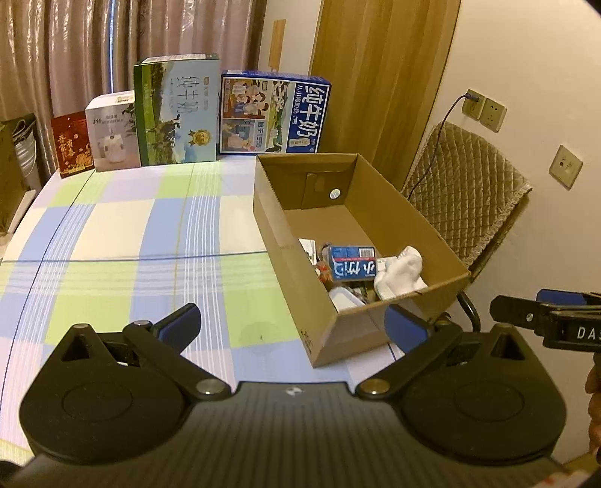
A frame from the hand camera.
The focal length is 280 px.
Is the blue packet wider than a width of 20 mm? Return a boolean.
True
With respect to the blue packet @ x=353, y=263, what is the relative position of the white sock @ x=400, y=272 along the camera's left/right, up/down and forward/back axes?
62 mm to the right; 12 mm down; 32 mm back
